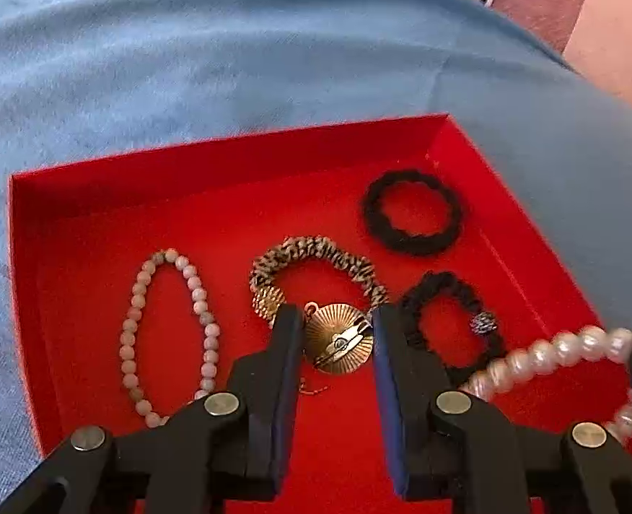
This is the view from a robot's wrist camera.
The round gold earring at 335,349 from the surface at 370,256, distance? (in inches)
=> 4.0
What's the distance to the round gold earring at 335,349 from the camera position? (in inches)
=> 4.8
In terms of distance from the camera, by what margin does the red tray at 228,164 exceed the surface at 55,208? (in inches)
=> 1.2
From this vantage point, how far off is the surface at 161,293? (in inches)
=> 7.0
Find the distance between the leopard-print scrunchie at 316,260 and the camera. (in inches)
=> 8.1
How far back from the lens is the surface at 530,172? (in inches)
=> 11.7
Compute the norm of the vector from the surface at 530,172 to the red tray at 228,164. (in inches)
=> 8.8
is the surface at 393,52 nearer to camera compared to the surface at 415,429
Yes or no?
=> no
